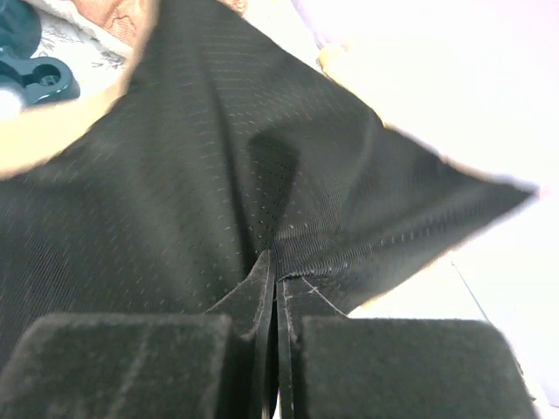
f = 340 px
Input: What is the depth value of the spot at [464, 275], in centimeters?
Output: Roughly 62.6 centimeters from the viewpoint.
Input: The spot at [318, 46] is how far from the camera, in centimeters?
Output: Close to 65.0 centimeters.
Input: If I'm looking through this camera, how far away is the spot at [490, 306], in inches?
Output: The spot at [490, 306] sits about 24.4 inches away.
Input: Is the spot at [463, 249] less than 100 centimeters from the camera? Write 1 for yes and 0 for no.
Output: 1
